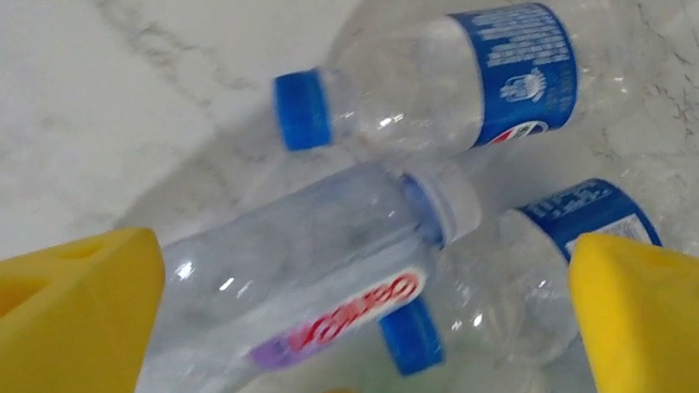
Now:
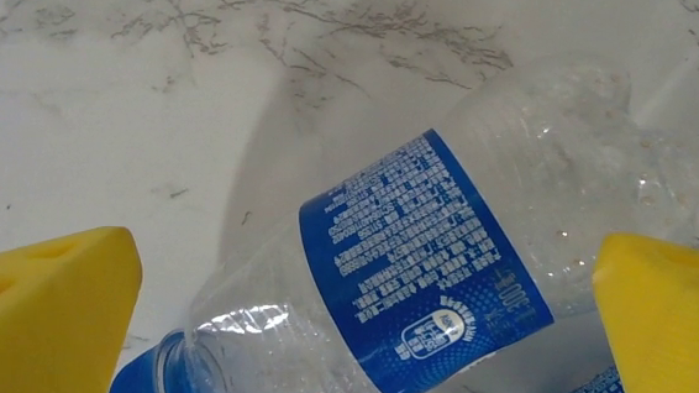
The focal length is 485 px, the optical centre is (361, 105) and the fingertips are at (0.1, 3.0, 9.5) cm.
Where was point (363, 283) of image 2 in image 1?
[494, 47]
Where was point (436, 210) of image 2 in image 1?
[540, 26]
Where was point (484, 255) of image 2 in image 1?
[561, 54]
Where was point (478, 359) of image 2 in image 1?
[529, 121]
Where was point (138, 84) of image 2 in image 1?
out of view
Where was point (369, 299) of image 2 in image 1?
[496, 56]
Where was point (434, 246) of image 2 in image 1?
[536, 42]
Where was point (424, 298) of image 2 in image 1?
[524, 65]
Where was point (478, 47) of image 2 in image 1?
out of view
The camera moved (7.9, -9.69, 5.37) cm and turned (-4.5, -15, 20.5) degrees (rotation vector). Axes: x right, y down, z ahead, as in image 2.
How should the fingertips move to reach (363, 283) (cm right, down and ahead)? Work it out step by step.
In image 1: (494, 47)
Lens distortion: small
Corrected for the turn = (494, 47) rotated by (4.5, 15, -20.5) degrees = (604, -73)
Disparity in y = -73 - 283 = -356 px
Pixels from centre = -73 - 105 = -178 px
Depth = (focal length · move down - pixels from centre · move ahead) / disparity = (485 · (-9.69) - (-178) · 5.37) / (-356) = (-4699.65 - (-955.86)) / (-356) = -3743.79 / (-356) = 10.5 cm
Right of the camera = (x - centre x) · depth / focal length = (363 - 361) · 10.5 / 485 = 0.0 cm
Down from the camera = (y - centre y) · depth / focal length = (283 - 105) · 10.5 / 485 = 3.9 cm
Offset = (right, down, depth) - fingertips = (0.0, 3.9, 10.5) - (0.1, 3.0, 9.5) = (-0.1, 0.9, 1.0) cm
Would closing now pinch that exact spot? maybe
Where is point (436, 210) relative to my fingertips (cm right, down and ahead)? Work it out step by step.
In image 1: (540, 26)
Lens distortion: small
Corrected for the turn = (540, 26) rotated by (4.5, 15, -20.5) degrees = (651, -119)
Disparity in y = -119 - 210 = -329 px
Pixels from centre = -119 - 105 = -224 px
Depth = (focal length · move down - pixels from centre · move ahead) / disparity = (485 · (-9.69) - (-224) · 5.37) / (-329) = (-4699.65 - (-1202.88)) / (-329) = -3496.77 / (-329) = 10.6 cm
Right of the camera = (x - centre x) · depth / focal length = (436 - 361) · 10.6 / 485 = 1.6 cm
Down from the camera = (y - centre y) · depth / focal length = (210 - 105) · 10.6 / 485 = 2.3 cm
Offset = (right, down, depth) - fingertips = (1.6, 2.3, 10.6) - (0.1, 3.0, 9.5) = (1.5, -0.7, 1.1) cm
Would closing now pinch that exact spot? maybe
